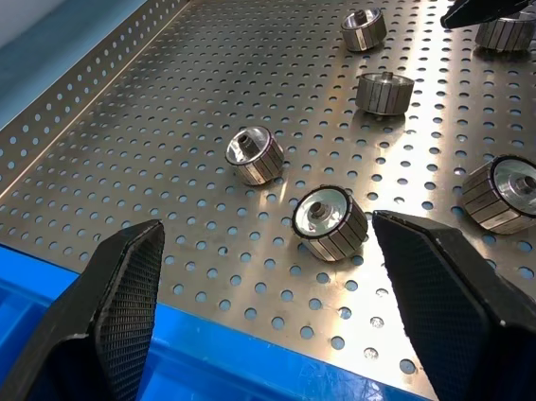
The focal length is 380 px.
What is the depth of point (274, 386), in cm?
11.1
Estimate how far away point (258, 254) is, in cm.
23.5
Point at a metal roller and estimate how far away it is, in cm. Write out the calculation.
Pixel: (329, 220)
Edges: (306, 194), (354, 252)
Size in the image = sqrt((354 - 306)^2 + (252 - 194)^2) = 75 px
Real size: about 4.2 cm
Depth = focal length * real size / size in the image = 380 * 4.2 / 75 = 21.3 cm
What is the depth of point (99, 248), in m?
0.08
